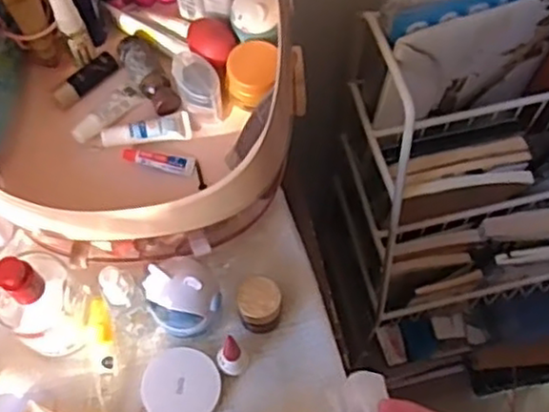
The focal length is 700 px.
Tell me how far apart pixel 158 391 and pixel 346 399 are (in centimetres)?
23.0

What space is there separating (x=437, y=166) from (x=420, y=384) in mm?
637

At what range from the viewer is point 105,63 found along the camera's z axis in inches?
25.20

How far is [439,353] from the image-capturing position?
3.820 ft

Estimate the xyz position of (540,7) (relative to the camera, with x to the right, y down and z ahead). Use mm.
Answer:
(283, -211, 752)

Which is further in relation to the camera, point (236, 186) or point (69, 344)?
point (69, 344)

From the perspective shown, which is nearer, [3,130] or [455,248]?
[3,130]

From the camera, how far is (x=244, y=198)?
0.59 meters

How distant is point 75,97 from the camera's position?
62.8 centimetres

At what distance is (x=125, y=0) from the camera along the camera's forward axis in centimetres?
66.0

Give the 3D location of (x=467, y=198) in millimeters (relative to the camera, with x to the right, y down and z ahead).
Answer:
(257, -9, 934)

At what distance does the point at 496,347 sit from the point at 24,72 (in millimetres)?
909

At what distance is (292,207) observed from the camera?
72.8cm

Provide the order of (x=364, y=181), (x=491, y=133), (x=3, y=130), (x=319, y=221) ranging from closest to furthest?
(x=3, y=130), (x=491, y=133), (x=364, y=181), (x=319, y=221)

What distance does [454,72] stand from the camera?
803 millimetres

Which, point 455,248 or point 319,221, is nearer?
point 455,248

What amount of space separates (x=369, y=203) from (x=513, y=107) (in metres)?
0.22

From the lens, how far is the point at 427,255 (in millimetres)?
966

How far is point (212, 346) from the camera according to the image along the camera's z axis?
669 millimetres

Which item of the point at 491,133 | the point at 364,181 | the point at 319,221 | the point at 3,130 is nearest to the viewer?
the point at 3,130

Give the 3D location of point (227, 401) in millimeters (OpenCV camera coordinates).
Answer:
(-44, 183, 645)

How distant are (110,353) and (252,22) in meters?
0.33

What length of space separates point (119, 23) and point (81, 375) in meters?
0.33
